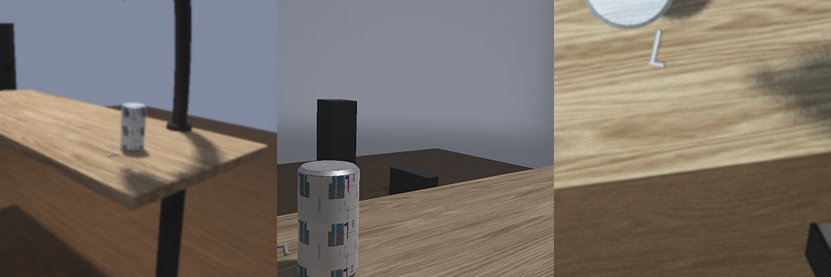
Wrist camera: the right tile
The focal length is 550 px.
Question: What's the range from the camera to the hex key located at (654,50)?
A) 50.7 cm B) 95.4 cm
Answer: A) 50.7 cm

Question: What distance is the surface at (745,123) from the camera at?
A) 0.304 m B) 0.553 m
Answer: B) 0.553 m

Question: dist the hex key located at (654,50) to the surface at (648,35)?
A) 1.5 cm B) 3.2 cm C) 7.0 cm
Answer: A) 1.5 cm

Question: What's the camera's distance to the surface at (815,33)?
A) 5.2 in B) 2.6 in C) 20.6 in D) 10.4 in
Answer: C) 20.6 in

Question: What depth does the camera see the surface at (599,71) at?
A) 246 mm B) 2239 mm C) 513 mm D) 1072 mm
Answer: C) 513 mm

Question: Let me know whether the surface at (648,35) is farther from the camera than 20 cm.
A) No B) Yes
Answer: B) Yes

